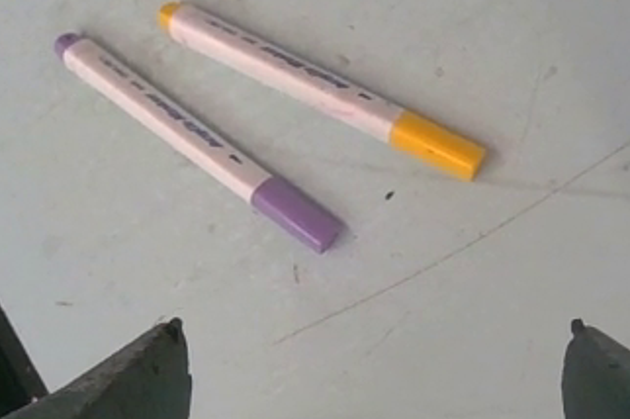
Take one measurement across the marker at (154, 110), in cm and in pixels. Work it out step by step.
Physical size ≈ 12.4 cm
Endpoints: (57, 40), (333, 240)
Size in the image = √((333 - 57)² + (240 - 40)²) = 341 px
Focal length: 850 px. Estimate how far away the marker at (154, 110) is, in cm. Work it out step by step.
Depth = focal length × physical size / size in the image = 850 × 12.4 / 341 = 30.9 cm
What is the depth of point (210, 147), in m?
0.294
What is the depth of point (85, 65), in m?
0.299
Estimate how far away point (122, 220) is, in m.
0.315
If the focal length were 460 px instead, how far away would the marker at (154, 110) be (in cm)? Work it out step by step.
Depth = focal length × physical size / size in the image = 460 × 12.4 / 341 = 16.7 cm
